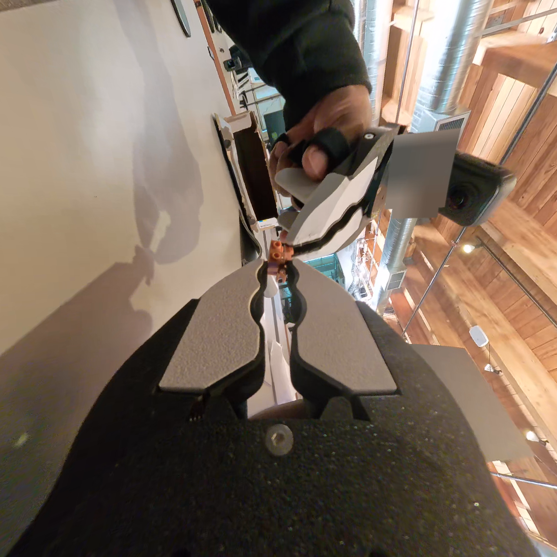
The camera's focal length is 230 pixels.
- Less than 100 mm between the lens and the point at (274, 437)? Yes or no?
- Yes
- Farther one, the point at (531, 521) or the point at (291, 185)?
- The point at (531, 521)
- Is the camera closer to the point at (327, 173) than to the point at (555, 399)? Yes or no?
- Yes
